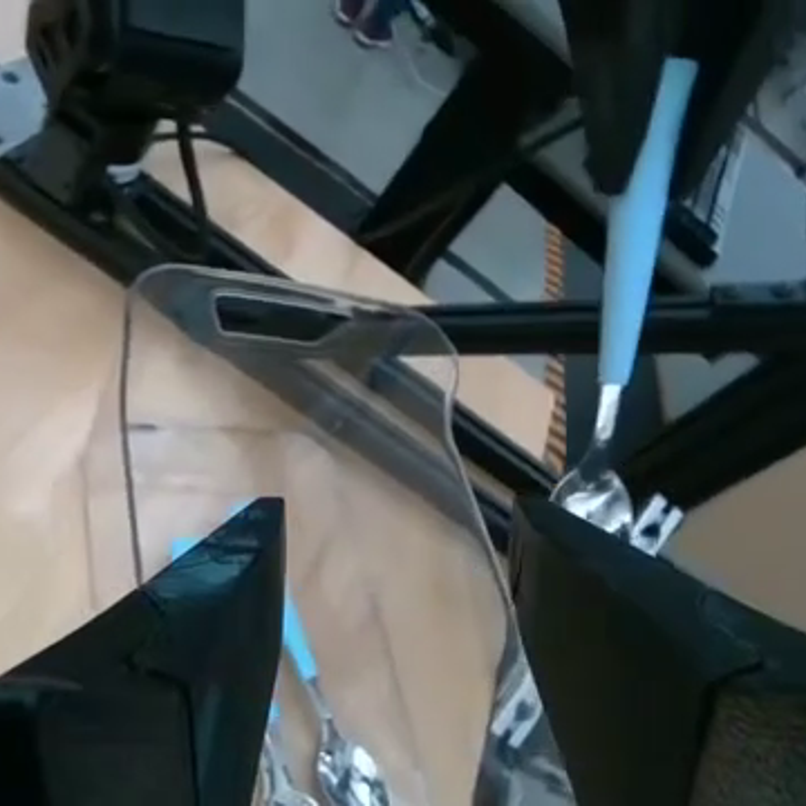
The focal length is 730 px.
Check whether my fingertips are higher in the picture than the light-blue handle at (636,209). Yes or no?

no

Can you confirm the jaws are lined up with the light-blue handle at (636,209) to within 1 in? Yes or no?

no

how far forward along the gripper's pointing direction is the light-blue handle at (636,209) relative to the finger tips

106 mm

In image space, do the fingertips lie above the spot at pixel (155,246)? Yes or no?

no

